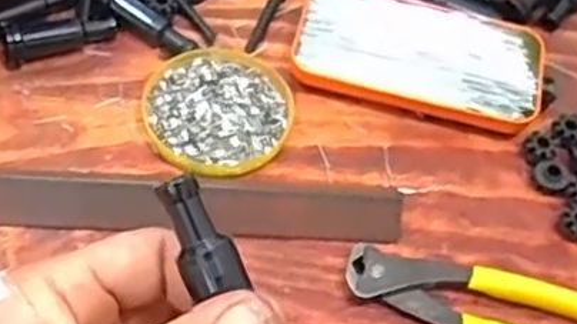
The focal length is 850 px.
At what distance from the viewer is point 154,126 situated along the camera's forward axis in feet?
1.53

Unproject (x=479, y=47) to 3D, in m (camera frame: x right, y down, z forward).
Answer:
(0.114, -0.068, 0.518)

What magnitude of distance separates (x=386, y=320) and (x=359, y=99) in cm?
14.3

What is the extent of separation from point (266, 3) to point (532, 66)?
16.6 cm

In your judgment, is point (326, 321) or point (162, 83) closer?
point (326, 321)

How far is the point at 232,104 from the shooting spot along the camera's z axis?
0.49 m

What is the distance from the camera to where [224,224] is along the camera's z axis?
43.7cm

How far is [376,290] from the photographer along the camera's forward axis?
1.383 ft

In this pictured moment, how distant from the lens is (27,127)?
0.46 meters

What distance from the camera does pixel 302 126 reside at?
0.49 m

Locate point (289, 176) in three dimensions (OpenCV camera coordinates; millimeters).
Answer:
(0, 8, 470)

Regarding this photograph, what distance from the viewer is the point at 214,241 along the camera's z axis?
0.808 ft

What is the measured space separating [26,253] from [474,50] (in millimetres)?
285

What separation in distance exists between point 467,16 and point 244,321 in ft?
1.16

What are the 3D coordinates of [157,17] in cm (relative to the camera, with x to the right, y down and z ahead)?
(-7.9, -8.7, 50.5)

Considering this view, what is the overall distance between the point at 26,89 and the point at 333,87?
7.06 inches

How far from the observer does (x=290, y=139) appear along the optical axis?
485 millimetres

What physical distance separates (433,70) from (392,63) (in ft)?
0.08

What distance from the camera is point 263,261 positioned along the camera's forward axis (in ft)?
1.43

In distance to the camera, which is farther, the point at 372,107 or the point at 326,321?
the point at 372,107
